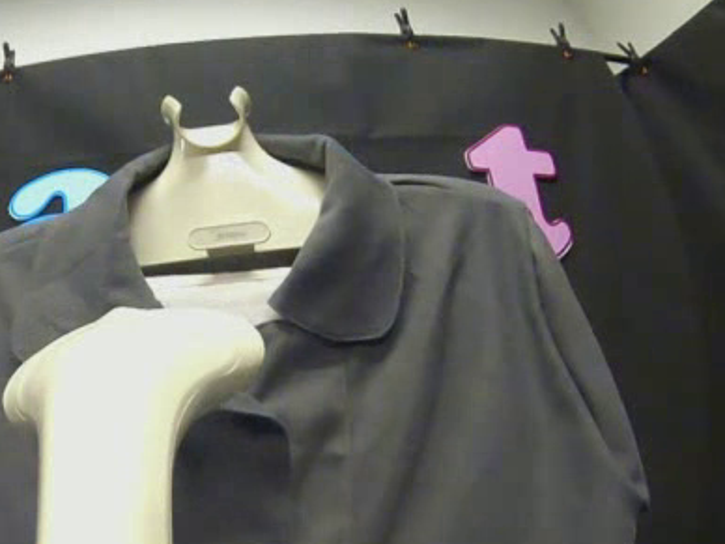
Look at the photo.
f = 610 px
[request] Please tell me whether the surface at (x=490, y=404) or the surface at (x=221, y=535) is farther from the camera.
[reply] The farther one is the surface at (x=490, y=404).
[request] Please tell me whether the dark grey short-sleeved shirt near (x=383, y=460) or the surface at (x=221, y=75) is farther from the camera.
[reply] The farther one is the surface at (x=221, y=75).
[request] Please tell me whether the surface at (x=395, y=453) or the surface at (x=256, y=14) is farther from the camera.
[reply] The farther one is the surface at (x=256, y=14).
